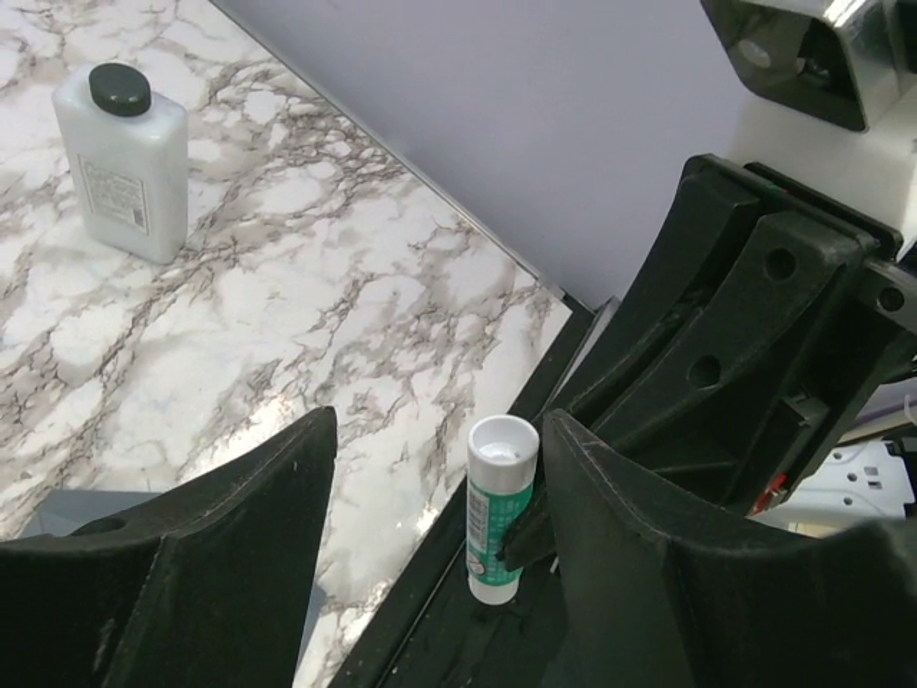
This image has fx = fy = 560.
> Is the black cap beyond where the jaws end up after a 21cm advance along their pointing direction?
[A] No
[B] Yes
B
> Tell me the sideways distance I'd have to cover to line up with the black cap.
[A] right 22.2cm
[B] left 22.2cm
B
